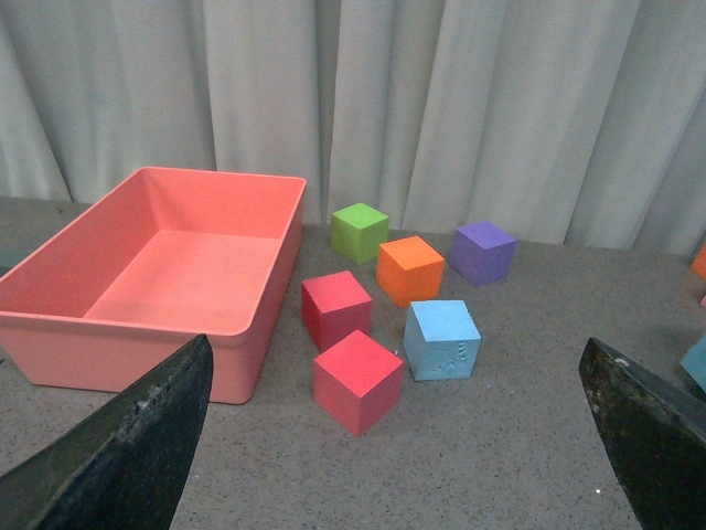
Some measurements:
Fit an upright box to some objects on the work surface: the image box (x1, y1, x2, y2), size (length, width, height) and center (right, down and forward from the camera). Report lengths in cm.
- red cube: [313, 331, 403, 436]; [6.2, 6.0, 6.0]; [0.5, 11.5, 41.1] cm
- light blue cube: [403, 300, 481, 381]; [6.3, 5.6, 6.1]; [8.9, 8.4, 46.6] cm

